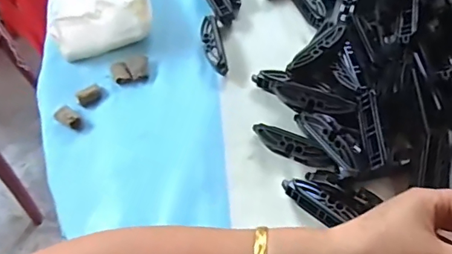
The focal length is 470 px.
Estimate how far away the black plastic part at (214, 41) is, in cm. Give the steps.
Edges: (209, 15), (222, 76)
Actual size ≈ 6.3 cm
Size in pixels = √((222 − 209)² + (76 − 15)²) = 62 px
Depth = focal length × actual size / size in pixels = 470 × 6.3 / 62 = 47.8 cm
